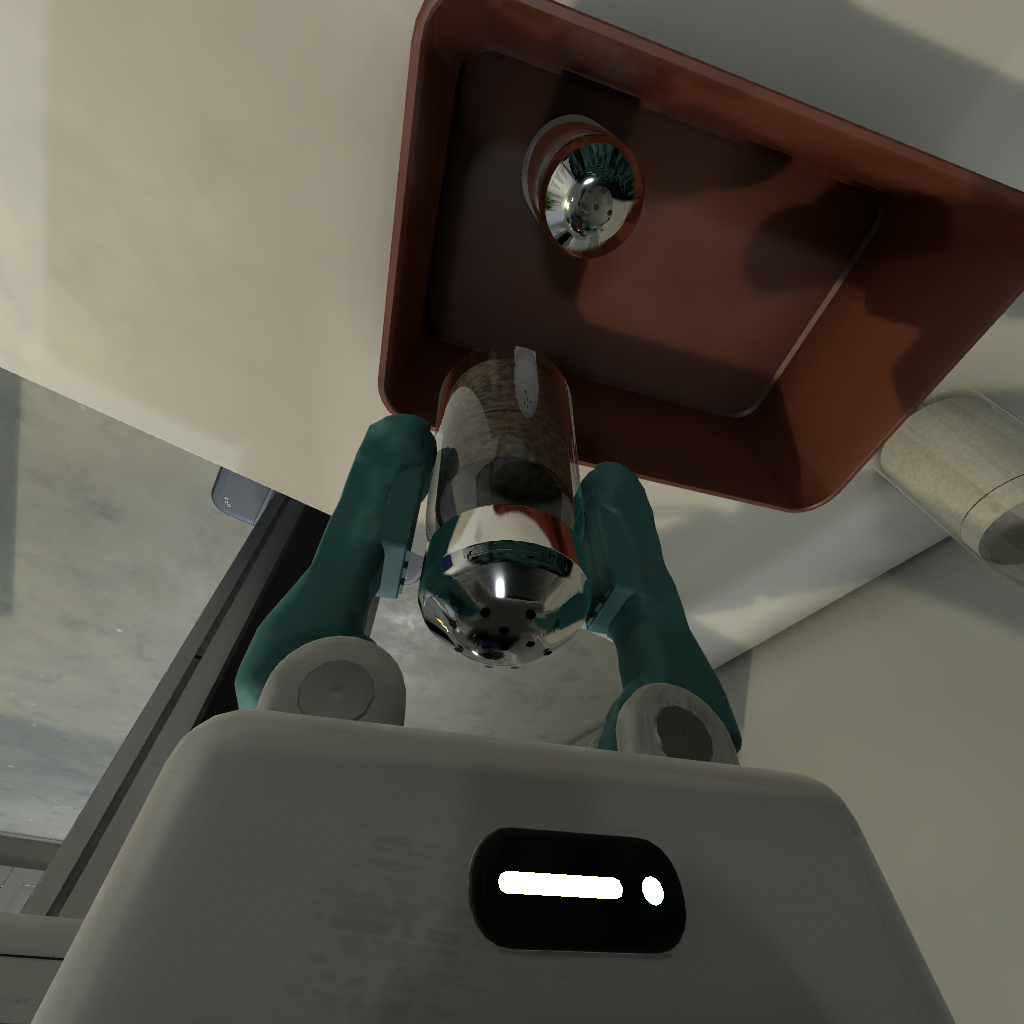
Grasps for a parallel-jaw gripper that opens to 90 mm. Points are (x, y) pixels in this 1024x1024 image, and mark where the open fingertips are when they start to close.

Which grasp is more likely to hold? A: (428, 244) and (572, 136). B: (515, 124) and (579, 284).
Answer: B

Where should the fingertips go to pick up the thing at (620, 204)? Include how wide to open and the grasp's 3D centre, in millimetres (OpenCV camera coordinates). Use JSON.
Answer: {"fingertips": [[511, 194], [657, 193]], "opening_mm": 52, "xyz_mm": [26, -112, 169]}

